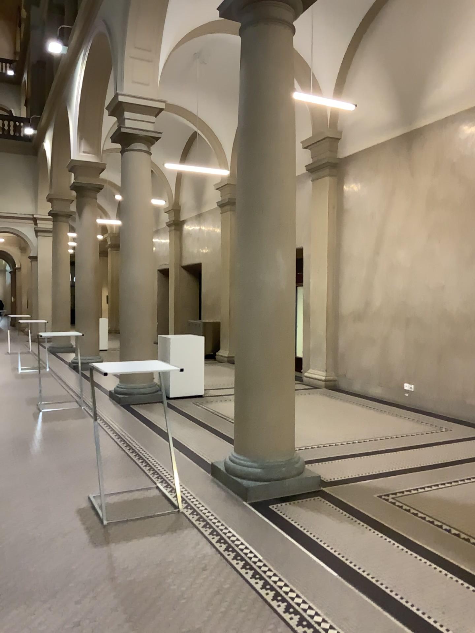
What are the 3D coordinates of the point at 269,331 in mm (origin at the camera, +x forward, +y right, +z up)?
(4422, 277, -182)

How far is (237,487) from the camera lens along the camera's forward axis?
4320 millimetres

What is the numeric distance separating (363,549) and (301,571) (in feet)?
1.73

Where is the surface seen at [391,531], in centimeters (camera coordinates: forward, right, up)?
(370, 108, -155)

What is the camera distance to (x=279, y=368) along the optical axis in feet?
14.5

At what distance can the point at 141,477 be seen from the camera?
472 centimetres

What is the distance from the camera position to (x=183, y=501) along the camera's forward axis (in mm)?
4199

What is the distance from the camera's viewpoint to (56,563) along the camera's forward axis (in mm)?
3213

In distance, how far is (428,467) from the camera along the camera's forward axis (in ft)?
16.1

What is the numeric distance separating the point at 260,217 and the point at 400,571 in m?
2.77

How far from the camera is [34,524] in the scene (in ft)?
12.3

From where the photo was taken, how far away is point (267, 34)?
14.5ft

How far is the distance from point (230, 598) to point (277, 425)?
1735 millimetres

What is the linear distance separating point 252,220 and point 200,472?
7.59 feet

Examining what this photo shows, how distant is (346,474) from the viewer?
4785 millimetres

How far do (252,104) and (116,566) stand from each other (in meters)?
3.62

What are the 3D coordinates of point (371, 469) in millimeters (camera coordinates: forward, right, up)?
(4883, 1242, -1479)
